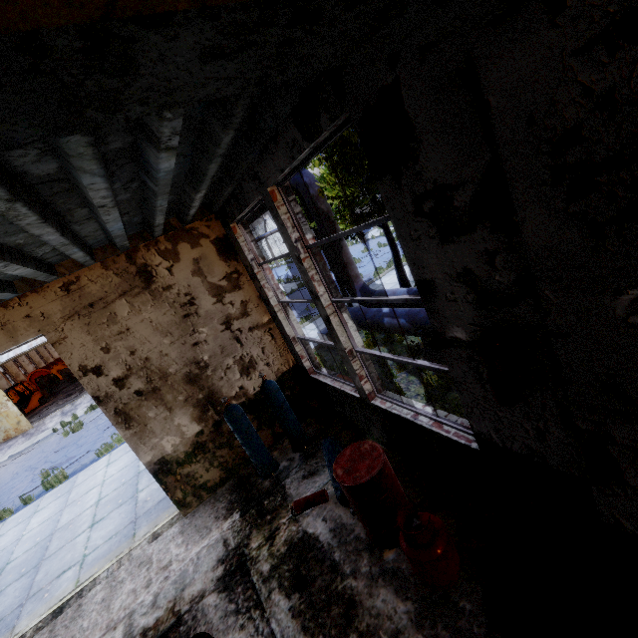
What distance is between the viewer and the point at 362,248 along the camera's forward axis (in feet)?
89.9

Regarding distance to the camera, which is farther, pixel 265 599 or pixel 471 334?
pixel 265 599

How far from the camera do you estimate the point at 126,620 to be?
4355 millimetres

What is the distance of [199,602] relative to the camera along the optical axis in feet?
13.5

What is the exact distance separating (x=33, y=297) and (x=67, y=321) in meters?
0.53

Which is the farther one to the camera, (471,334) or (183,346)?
(183,346)

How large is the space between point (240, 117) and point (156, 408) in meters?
4.87

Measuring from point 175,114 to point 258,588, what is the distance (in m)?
4.97

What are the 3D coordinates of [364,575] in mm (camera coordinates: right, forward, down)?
(500, 3516, 2829)

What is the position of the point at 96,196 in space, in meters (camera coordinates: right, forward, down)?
(-1.75, 2.51, -0.96)

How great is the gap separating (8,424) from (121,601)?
20.0 m

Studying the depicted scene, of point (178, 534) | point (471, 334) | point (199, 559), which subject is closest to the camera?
point (471, 334)

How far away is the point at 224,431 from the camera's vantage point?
604 cm

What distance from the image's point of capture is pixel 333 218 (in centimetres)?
899

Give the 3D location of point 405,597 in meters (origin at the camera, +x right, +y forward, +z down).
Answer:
(0.86, 3.16, 2.76)

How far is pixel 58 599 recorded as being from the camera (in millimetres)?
5449

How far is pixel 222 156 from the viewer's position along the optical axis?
3.00 meters

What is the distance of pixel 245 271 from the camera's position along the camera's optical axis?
20.0 ft

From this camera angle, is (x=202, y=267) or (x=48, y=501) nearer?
(x=202, y=267)

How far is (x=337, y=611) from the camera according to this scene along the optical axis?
10.9 ft

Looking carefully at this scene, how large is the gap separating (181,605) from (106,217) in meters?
4.87

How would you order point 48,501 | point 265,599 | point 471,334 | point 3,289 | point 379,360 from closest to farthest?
point 471,334 → point 265,599 → point 3,289 → point 379,360 → point 48,501

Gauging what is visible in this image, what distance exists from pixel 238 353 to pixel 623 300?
559cm
